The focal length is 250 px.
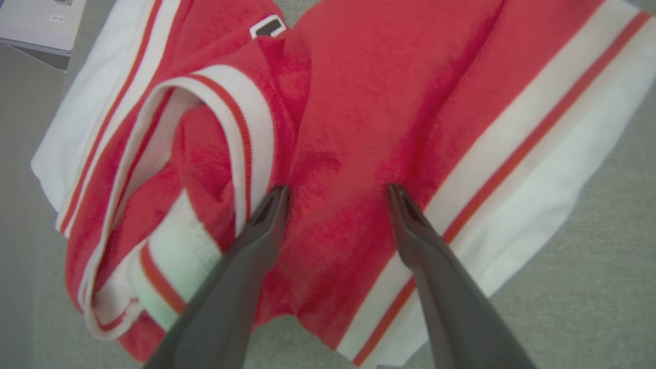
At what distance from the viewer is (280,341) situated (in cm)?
12.1

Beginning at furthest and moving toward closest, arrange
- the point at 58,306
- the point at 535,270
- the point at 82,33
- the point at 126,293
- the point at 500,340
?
the point at 82,33 > the point at 58,306 > the point at 535,270 > the point at 126,293 > the point at 500,340

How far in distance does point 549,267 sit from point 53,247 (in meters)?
0.275

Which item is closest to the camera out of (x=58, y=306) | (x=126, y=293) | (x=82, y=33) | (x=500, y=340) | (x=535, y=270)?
(x=500, y=340)

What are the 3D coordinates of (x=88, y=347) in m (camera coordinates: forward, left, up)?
(0.132, 0.134, -0.097)

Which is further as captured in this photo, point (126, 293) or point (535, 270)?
point (535, 270)

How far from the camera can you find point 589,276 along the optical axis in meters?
0.114

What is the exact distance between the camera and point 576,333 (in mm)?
112

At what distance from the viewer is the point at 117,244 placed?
9.8 cm

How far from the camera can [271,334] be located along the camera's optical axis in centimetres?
12.1

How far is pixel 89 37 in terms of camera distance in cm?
16.4

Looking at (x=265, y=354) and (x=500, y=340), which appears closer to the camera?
(x=500, y=340)

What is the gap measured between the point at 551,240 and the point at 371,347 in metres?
0.099

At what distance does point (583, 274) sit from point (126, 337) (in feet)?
0.711

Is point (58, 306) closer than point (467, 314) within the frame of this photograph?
No

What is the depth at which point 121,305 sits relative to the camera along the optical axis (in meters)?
0.094

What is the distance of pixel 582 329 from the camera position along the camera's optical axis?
0.369 feet

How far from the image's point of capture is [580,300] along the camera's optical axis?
114 mm

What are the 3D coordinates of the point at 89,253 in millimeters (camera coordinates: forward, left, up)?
(98, 97, -31)

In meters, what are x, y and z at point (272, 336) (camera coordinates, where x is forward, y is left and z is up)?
(0.121, 0.027, -0.079)

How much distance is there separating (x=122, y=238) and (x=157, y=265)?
3.2cm

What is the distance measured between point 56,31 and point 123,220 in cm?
50.0
